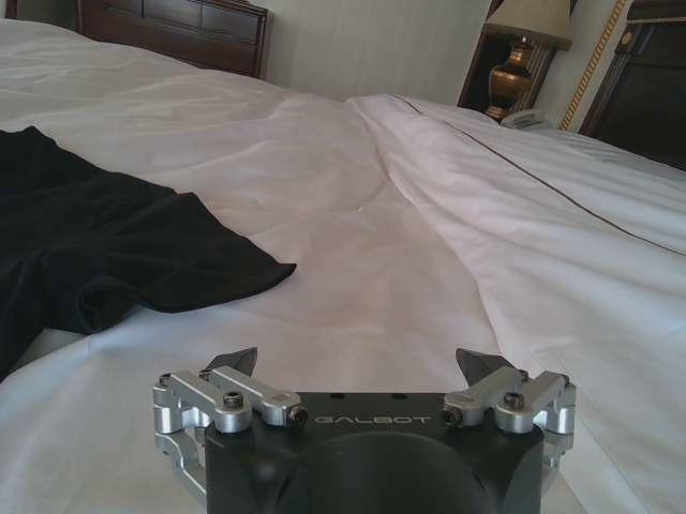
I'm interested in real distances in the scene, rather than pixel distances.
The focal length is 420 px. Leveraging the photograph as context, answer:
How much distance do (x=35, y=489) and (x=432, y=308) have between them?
277mm

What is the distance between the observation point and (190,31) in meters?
2.623

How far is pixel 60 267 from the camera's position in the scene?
271 mm

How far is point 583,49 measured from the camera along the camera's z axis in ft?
6.263

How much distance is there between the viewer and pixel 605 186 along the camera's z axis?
49.8cm

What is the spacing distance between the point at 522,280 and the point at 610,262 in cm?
7.9

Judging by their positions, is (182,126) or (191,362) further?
(182,126)

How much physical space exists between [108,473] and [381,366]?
161mm

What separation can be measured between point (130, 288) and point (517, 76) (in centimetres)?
226.1

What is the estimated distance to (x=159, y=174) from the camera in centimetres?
49.2

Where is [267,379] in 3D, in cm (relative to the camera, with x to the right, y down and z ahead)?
(-4.1, 7.0, 24.6)

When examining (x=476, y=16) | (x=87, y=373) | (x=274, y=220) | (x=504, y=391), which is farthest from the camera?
(x=476, y=16)

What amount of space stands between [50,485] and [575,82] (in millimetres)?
2325

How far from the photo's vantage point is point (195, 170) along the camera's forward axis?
20.43 inches

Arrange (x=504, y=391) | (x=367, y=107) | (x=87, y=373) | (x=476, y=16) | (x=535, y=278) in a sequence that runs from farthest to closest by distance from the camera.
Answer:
(x=476, y=16) → (x=367, y=107) → (x=535, y=278) → (x=87, y=373) → (x=504, y=391)

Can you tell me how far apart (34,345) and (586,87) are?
2196 mm

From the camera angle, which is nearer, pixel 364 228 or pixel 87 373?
pixel 87 373

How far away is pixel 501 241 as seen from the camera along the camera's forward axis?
15.87 inches

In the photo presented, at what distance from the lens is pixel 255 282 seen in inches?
12.38

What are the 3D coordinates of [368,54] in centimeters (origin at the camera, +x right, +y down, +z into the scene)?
(22.8, -156.4, 315.8)

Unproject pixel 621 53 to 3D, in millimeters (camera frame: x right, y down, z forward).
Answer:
(1092, -802, 1603)

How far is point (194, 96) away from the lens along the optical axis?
35.69 inches

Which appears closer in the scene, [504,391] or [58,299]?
[504,391]
